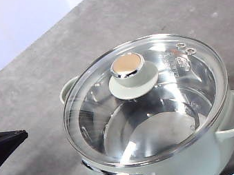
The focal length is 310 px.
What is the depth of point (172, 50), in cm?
48.0
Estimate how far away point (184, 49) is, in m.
0.47
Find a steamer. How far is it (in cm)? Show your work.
Position in the image: (202, 154)
Edges: (88, 169), (225, 67)
Size in the image = sqrt((225 - 88)^2 + (169 - 67)^2) = 171 px
Real size ≈ 22.7 cm
Distance = focal length * real size / size in the image = 310 * 22.7 / 171 = 41.2 cm
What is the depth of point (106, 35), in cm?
78.3
